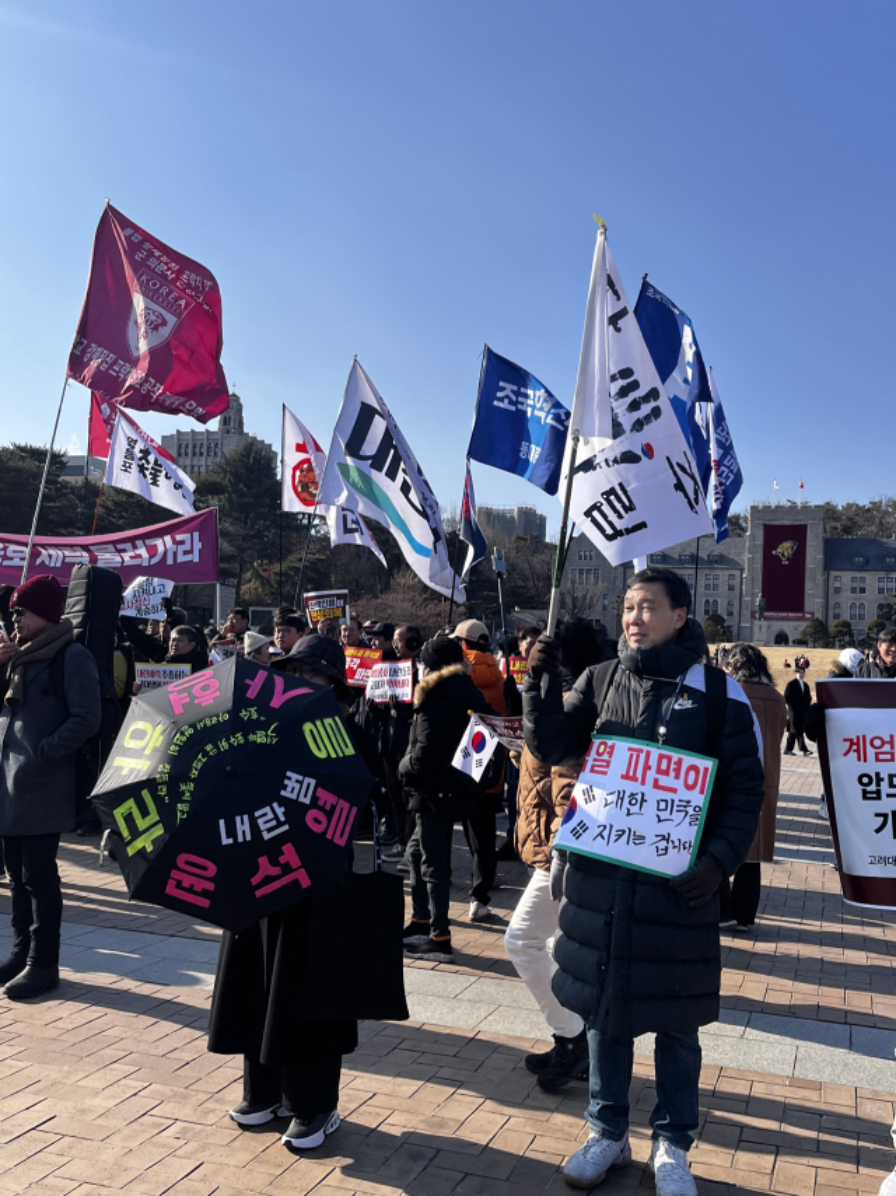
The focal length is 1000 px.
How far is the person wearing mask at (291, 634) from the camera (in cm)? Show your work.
Edges: (286, 613), (286, 655)
Actual size: about 30.7 cm
Apparent size = 655 - 613 = 42 px
Depth = focal length * actual size / apparent size = 1000 * 30.7 / 42 = 731.0 cm
